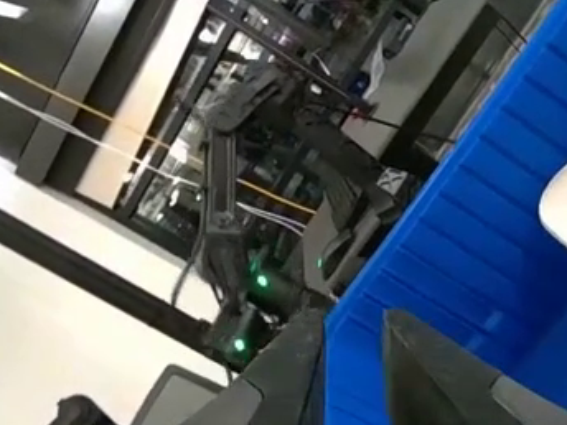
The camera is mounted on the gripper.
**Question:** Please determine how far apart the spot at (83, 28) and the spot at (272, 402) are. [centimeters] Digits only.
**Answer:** 360.0

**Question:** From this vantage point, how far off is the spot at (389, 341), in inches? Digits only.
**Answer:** 3.7

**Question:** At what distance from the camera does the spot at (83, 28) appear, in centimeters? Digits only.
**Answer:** 327.5

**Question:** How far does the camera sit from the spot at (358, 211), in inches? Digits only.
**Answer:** 47.1

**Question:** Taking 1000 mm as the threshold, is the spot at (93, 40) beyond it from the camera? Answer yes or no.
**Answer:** yes

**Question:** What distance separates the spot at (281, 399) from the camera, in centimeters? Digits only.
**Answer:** 6.6

